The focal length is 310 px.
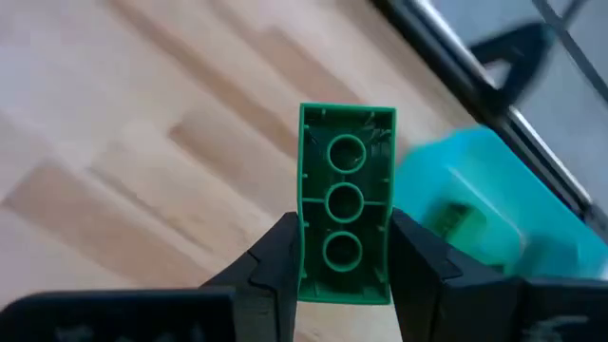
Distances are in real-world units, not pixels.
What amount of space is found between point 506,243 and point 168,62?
1.128 ft

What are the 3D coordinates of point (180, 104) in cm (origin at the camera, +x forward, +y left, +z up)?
(21.3, 9.0, 4.6)

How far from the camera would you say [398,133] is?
0.27m

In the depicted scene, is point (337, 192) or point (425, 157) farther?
point (425, 157)

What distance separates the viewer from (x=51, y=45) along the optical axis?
0.622ft

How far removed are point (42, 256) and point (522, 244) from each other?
1.327 ft

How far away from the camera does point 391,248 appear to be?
85 mm

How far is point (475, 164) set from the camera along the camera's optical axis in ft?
0.90

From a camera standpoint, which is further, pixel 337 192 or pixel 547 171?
pixel 547 171

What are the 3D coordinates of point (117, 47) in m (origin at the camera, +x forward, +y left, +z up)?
(0.200, 0.127, 0.082)

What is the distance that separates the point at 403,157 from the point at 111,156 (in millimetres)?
223

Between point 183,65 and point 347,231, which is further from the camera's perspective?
point 183,65

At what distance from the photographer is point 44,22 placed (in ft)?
0.62

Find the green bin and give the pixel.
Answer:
(475, 205)

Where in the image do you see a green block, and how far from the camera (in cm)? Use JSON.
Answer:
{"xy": [456, 220], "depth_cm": 26.1}

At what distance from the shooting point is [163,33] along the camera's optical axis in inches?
8.22

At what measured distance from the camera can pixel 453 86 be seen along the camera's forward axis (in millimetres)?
278

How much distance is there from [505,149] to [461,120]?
0.08 meters

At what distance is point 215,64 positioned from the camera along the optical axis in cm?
21.9
